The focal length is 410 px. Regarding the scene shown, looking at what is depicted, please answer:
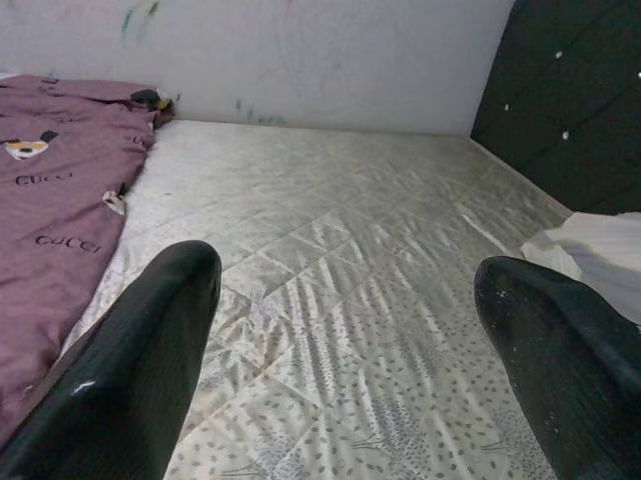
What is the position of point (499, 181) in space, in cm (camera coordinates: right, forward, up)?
(52.8, 122.4, 17.6)

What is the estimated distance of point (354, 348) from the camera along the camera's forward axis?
59.9cm

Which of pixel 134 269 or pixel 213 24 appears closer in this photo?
pixel 134 269

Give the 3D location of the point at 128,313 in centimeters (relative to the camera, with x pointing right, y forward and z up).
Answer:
(-3.3, 6.9, -1.2)

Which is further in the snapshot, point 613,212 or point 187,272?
point 613,212

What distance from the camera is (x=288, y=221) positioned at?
875mm

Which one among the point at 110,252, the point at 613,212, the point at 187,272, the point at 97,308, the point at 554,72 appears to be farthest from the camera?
the point at 554,72

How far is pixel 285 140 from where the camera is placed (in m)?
1.28

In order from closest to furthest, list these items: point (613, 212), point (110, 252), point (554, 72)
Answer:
point (110, 252) → point (613, 212) → point (554, 72)

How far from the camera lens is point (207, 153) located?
3.669 ft

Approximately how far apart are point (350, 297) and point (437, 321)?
148mm

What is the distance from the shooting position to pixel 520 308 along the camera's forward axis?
0.08m

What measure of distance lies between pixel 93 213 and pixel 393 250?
0.58 m

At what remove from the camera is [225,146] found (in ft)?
3.86

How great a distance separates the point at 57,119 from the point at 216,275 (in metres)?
1.21

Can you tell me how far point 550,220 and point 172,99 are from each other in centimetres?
116.1

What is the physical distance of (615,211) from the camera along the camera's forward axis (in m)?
0.99

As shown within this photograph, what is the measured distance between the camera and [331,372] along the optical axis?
556 mm

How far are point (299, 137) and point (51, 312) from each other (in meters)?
0.93

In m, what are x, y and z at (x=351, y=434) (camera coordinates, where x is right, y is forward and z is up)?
(0.033, 0.485, -0.232)

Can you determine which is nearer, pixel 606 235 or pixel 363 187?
pixel 606 235

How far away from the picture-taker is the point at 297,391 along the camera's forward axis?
52.5 centimetres

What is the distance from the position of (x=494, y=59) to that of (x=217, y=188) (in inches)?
41.91
